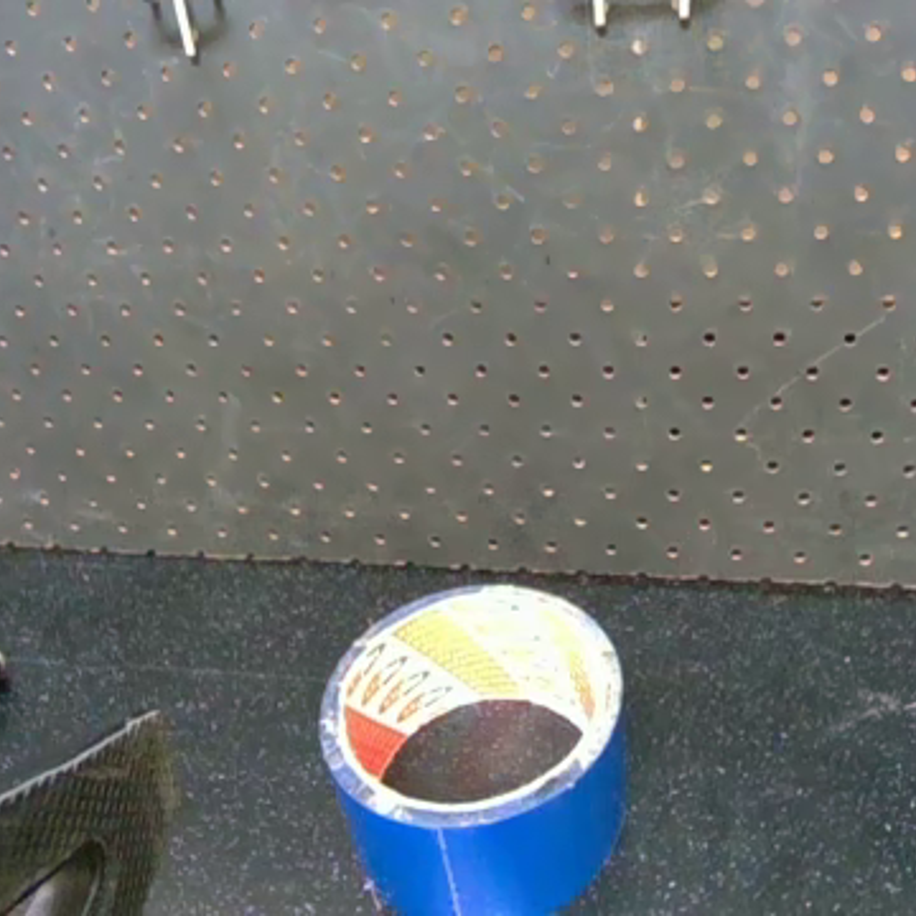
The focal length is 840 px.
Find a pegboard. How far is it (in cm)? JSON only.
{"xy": [805, 291], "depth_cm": 30.0}
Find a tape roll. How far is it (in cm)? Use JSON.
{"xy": [471, 703], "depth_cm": 29.2}
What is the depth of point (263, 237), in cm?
32.9
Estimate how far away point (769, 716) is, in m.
0.29
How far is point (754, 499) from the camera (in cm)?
33.2
